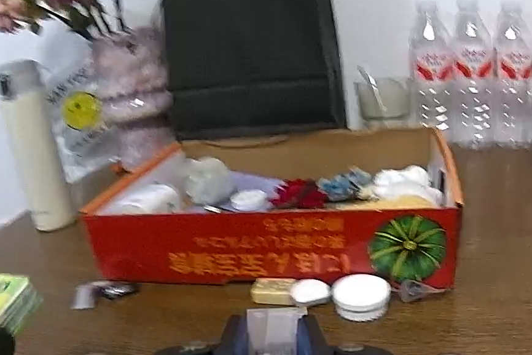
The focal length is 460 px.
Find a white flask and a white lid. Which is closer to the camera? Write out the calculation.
White flask: pixel (32, 143), depth ~ 52.6 cm
White lid: pixel (360, 295), depth ~ 32.2 cm
Comparison: 32.2 < 52.6
Closer to the camera: white lid
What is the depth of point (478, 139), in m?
0.647
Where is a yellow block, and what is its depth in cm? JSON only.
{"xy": [275, 289], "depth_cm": 35.3}
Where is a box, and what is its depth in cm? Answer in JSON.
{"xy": [269, 249], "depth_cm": 35.9}
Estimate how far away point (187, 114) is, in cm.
68.4
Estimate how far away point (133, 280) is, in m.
0.417
